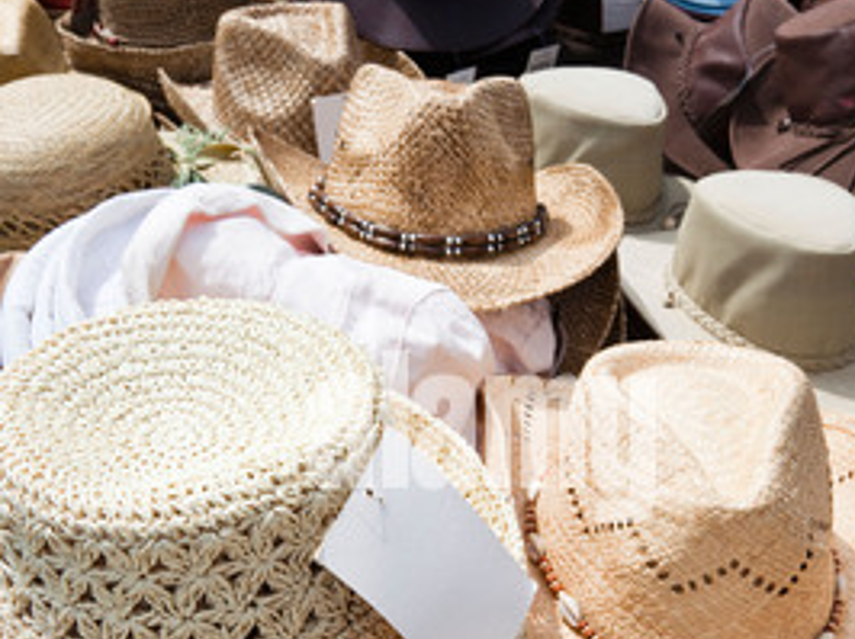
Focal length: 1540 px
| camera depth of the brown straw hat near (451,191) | 1284 millimeters. |
